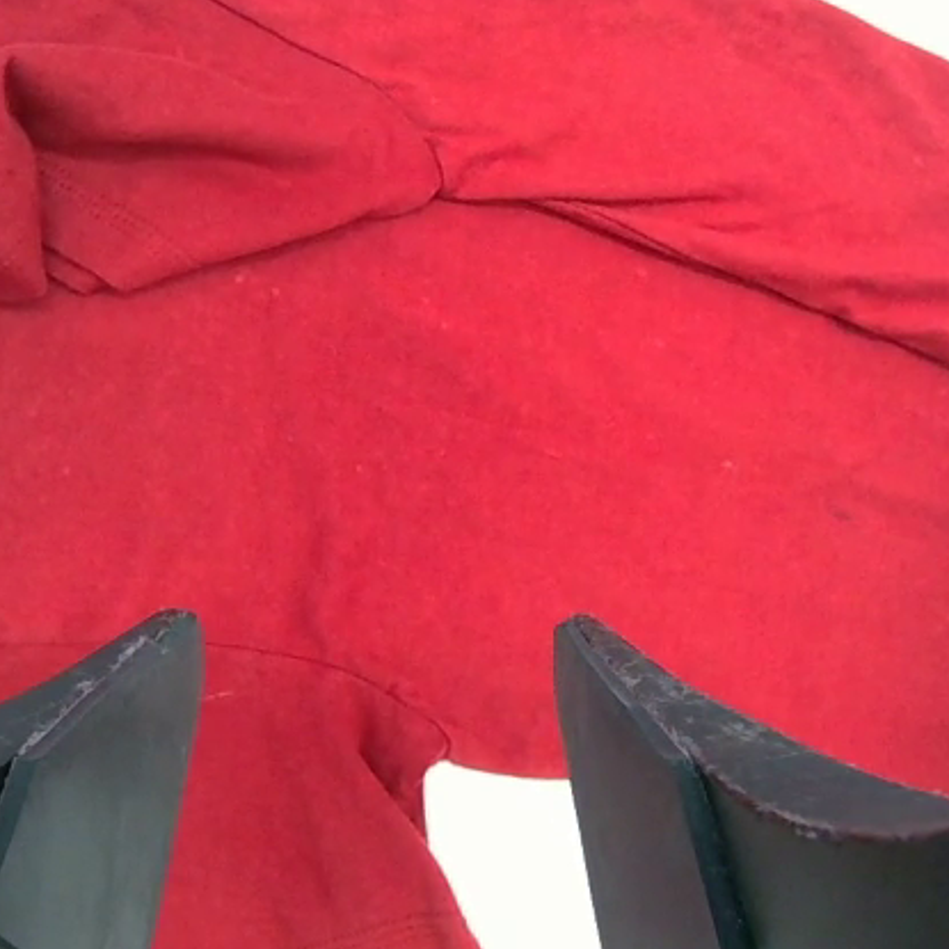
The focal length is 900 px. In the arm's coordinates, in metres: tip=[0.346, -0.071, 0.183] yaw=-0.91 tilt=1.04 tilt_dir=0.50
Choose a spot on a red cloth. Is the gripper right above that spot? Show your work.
Red cloth: at (394, 321)
Spot straight below the gripper: (270, 639)
Gap right in the image ≈ 0.044 m
Gap up in the image ≈ 0.117 m
Image right, in the arm's axes = (cos(yaw), sin(yaw)) = (cos(-0.91), sin(-0.91)) = (0.614, -0.790)
Image up, in the arm's axes = (-sin(yaw), cos(yaw)) = (0.790, 0.614)
Move = gap right × image right + gap up × image up = 0.044 × (0.614, -0.790) + 0.117 × (0.790, 0.614) = (0.119, 0.037) m
Target = tip + move = (0.346, -0.071) + (0.119, 0.037) = (0.465, -0.034) m
Distance to move = √(0.119² + 0.037²) = 0.125 m
Lined up (within 0.02 m)? 0.125 ≥ 0.02, so no
